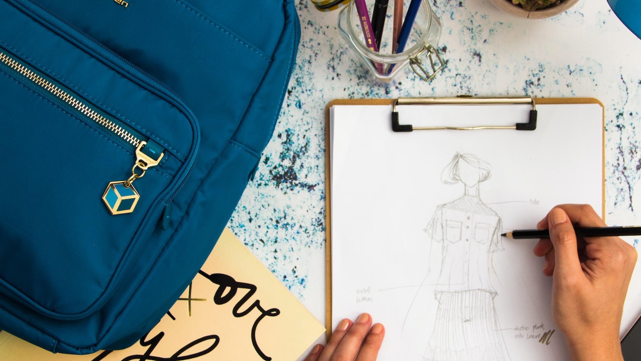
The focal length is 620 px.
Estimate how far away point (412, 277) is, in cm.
52.9
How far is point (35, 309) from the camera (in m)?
0.43
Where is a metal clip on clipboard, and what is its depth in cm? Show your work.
Location: (466, 102)
Opposite edges: (392, 111), (536, 111)
Span in pixels = 536 - 392 = 144 px
Real span ≈ 12.4 cm
Depth = focal length * real span / span in pixels = 620 * 12.4 / 144 = 53.4 cm
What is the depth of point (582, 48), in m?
0.55
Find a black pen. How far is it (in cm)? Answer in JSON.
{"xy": [609, 231], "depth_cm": 47.1}
